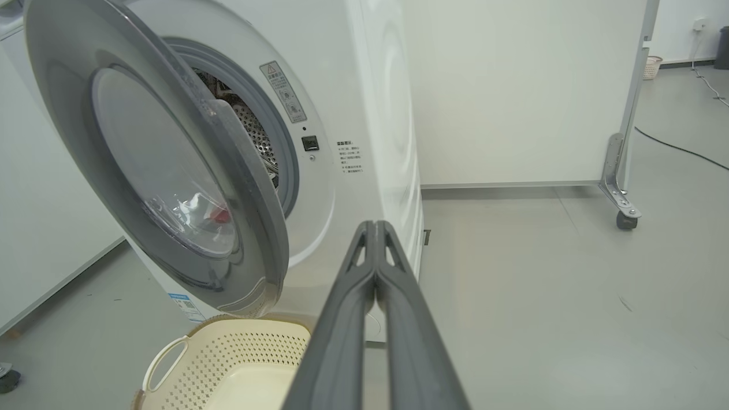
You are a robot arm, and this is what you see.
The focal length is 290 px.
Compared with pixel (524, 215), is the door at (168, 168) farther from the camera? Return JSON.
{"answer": false}
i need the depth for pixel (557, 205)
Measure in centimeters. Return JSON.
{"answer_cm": 95.6}
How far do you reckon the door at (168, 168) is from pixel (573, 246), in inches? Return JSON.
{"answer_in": 38.6}
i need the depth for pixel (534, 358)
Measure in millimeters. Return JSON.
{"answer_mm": 532}
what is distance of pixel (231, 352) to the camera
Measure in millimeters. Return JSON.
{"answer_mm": 594}
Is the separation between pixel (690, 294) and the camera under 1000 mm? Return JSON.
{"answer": true}
